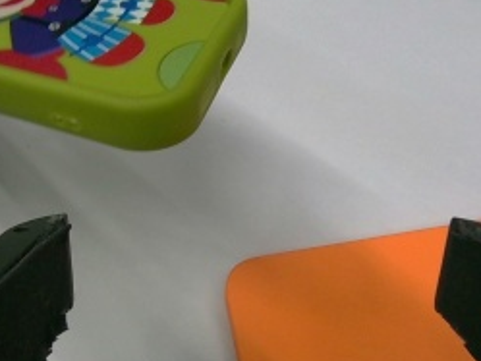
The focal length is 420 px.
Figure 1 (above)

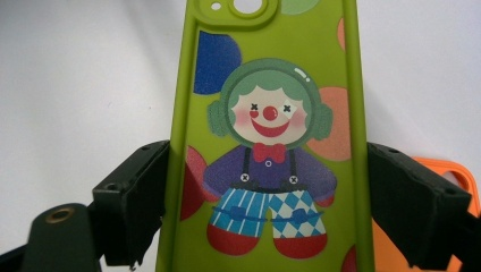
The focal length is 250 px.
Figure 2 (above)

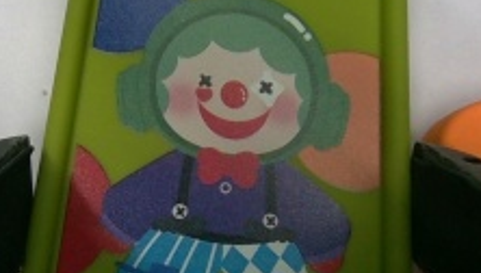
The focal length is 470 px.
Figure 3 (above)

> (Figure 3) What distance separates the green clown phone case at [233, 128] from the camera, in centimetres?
8.8 cm
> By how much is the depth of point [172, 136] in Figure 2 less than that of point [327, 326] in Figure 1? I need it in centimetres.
6.6 cm
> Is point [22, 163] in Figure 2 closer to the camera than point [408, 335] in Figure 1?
No
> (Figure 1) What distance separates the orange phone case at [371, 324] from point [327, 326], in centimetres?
1.6 cm
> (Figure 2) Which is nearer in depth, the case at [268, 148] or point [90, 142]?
The case at [268, 148]
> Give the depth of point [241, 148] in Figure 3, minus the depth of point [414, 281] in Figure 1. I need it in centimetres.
-7.9 cm
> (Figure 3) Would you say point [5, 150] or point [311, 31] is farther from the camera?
Point [311, 31]
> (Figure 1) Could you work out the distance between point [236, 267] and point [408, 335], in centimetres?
6.7 cm
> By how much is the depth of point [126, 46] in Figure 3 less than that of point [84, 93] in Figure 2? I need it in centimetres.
11.1 cm
